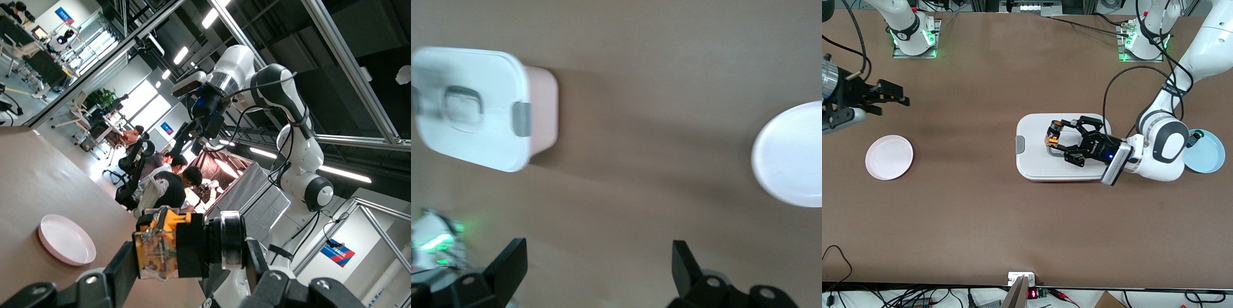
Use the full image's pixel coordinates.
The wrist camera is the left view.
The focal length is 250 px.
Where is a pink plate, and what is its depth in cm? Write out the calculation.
Pixel: (66, 239)
Endpoints: (40, 221), (93, 260)
Span in pixels = √((93 − 40)² + (260 − 221)²) = 66 px
Physical span ≈ 18.2 cm
Distance = focal length × physical span ÷ span in pixels = 250 × 18.2 ÷ 66 = 68.9 cm
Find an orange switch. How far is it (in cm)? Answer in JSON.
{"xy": [168, 245], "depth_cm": 14.6}
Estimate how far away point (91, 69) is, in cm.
123.7
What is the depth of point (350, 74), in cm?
105.3
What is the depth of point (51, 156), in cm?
116.7
